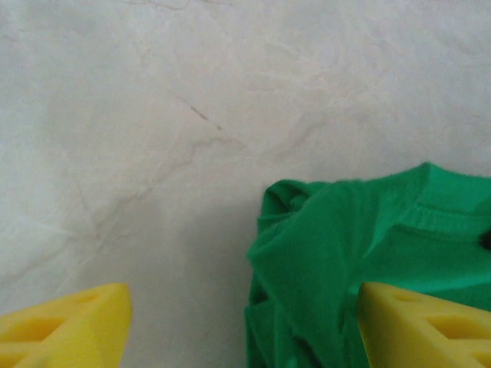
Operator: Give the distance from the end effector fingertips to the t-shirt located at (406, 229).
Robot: 2.4 in
